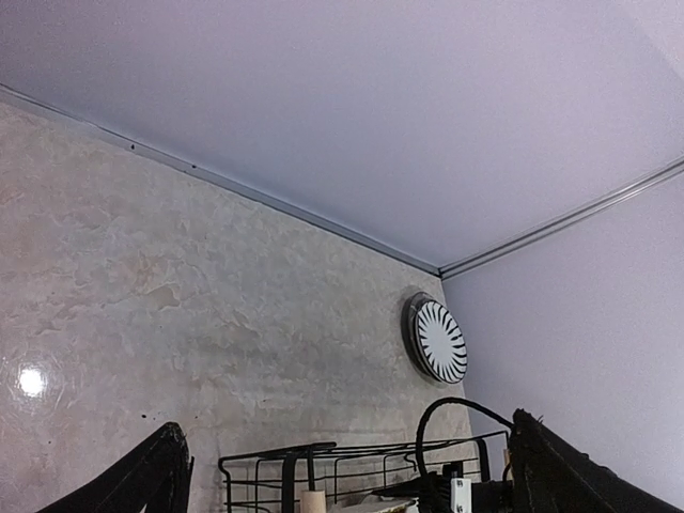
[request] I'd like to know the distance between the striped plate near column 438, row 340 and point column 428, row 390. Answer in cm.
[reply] I get 12.7cm.
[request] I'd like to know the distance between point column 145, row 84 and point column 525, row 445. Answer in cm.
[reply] I get 49.9cm.
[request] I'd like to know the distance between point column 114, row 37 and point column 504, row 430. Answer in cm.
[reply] I get 111.1cm.
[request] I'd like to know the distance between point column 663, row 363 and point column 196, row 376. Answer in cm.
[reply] I get 96.5cm.
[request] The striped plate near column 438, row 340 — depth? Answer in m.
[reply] About 0.847m from the camera.
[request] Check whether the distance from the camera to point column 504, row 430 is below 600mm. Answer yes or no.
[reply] no
